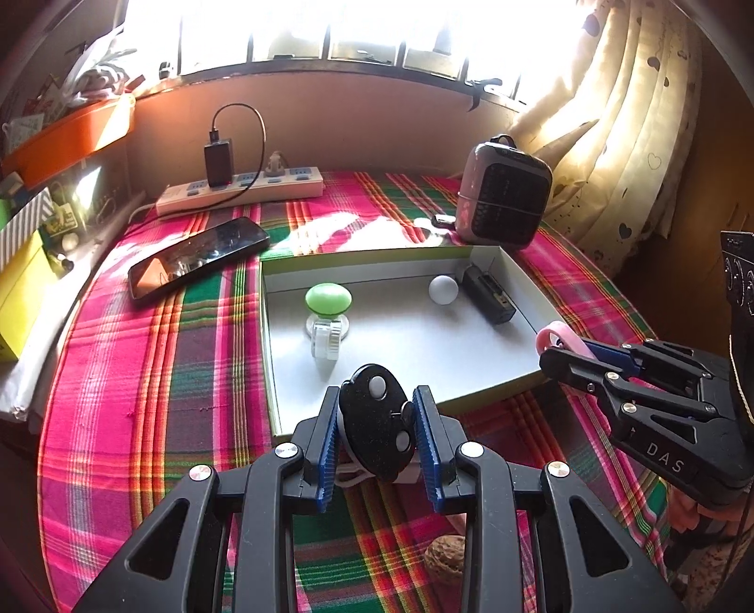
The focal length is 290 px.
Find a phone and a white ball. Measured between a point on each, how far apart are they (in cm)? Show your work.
Phone: pixel (182, 262), depth ≈ 23.9 cm
White ball: pixel (443, 288), depth ≈ 24.7 cm
Gap in the image plane ≈ 25.4 cm
Depth gap = 24.7 − 23.9 = 0.8 cm
Straight-line distance = √(gap in the image plane² + depth gap²) = √(25.4² + 0.8²) = 25.4 cm
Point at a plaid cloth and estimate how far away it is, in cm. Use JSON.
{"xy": [158, 390], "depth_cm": 16.1}
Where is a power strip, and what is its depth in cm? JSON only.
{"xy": [299, 184], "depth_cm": 36.6}
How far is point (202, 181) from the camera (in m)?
0.353
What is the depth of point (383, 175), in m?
0.497
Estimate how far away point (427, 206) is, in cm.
41.8
